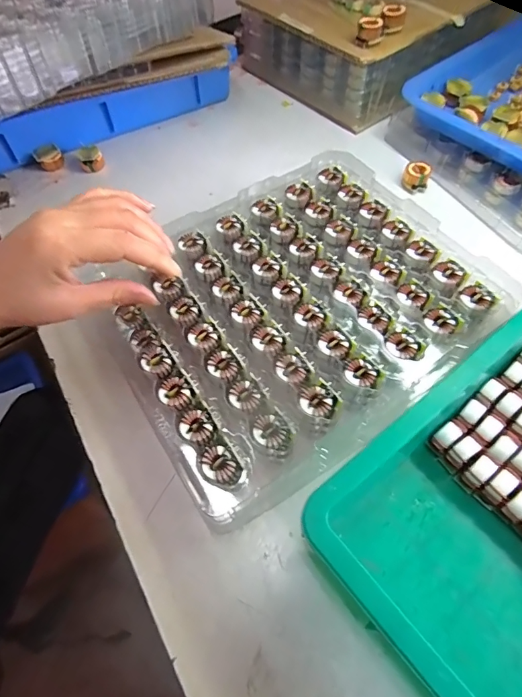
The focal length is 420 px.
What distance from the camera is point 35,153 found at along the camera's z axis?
0.509 m

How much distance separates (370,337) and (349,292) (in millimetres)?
46

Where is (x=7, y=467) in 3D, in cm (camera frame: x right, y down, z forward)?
(-29.8, 13.9, 49.5)

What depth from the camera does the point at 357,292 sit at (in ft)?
1.152

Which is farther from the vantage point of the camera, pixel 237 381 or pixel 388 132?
pixel 388 132

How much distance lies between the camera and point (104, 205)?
25.8 cm

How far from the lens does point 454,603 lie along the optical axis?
10.59 inches

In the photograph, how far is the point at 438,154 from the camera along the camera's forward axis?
48.3cm

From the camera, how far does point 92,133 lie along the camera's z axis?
0.542m

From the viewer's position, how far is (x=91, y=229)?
241 mm

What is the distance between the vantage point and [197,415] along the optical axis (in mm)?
298

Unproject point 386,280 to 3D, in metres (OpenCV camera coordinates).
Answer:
(0.106, -0.058, 0.357)

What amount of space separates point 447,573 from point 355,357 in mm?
156

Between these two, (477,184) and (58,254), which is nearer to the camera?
(58,254)

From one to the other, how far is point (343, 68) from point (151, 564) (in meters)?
0.588

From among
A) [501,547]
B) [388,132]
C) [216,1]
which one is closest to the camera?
[501,547]

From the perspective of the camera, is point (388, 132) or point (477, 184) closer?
point (477, 184)

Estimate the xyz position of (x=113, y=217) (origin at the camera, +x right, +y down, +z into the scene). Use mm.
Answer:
(-88, -78, 251)

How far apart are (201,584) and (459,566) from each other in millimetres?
173

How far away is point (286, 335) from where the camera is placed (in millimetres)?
332

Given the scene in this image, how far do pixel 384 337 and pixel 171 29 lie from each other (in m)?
0.381

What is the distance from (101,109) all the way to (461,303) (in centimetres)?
48.0

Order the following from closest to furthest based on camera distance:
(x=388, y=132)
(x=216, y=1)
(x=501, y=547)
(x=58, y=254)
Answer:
(x=58, y=254)
(x=501, y=547)
(x=388, y=132)
(x=216, y=1)
